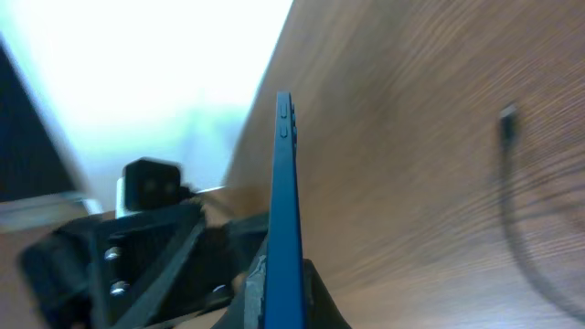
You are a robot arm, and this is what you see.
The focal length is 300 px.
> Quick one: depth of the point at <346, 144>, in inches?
The depth is 16.3 inches.
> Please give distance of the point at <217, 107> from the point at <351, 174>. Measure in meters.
0.358 meters or so.
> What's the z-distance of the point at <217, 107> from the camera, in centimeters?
64.0 centimeters.
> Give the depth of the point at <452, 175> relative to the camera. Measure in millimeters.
Approximately 283 millimeters.
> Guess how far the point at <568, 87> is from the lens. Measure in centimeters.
20.1 centimeters from the camera.
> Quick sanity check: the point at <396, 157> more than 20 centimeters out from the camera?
yep
